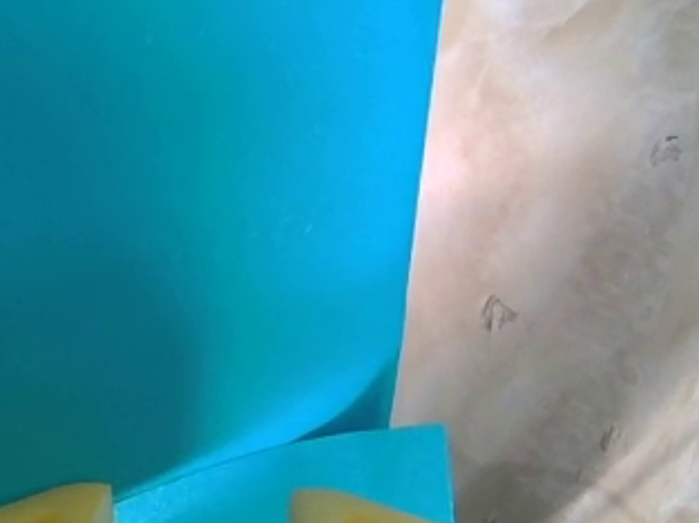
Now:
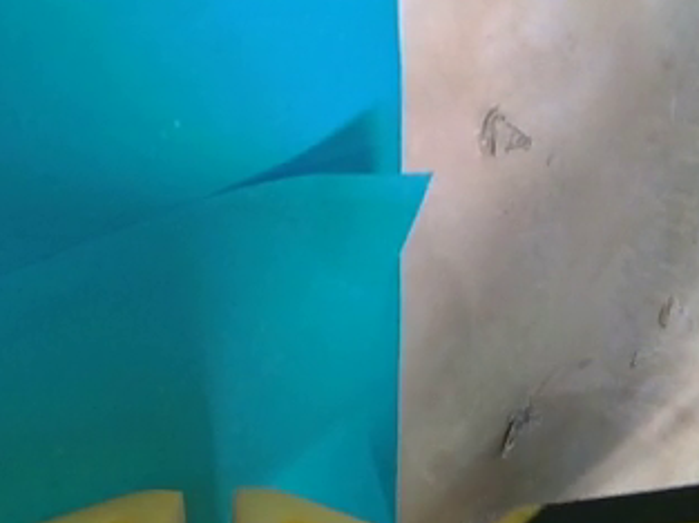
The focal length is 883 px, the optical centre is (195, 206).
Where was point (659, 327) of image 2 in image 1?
[601, 451]
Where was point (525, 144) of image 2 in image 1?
[513, 318]
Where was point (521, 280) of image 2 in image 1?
[499, 420]
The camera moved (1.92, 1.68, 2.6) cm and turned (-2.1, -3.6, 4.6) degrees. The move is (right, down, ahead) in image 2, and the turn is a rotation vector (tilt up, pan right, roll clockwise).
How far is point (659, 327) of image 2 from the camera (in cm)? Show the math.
Match in image 1: (601, 451)
Lens distortion: small
With the camera's turn undone = (601, 451) rotated by (2.1, 3.6, -4.6) degrees = (684, 388)
Disparity in y = 388 - 327 = 61 px
Pixels from centre = 388 - 206 = 182 px
Depth = (focal length * move down - pixels from centre * move ahead) / disparity = (883 * 1.68 - 182 * 2.6) / 61 = (1483.44 - 473.2) / 61 = 1010.24 / 61 = 16.6 cm
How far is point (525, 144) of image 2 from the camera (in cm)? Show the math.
Match in image 1: (513, 318)
Lens distortion: small
With the camera's turn undone = (513, 318) rotated by (2.1, 3.6, -4.6) degrees = (583, 259)
Disparity in y = 259 - 144 = 115 px
Pixels from centre = 259 - 206 = 53 px
Depth = (focal length * move down - pixels from centre * move ahead) / disparity = (883 * 1.68 - 53 * 2.6) / 115 = (1483.44 - 137.8) / 115 = 1345.64 / 115 = 11.7 cm
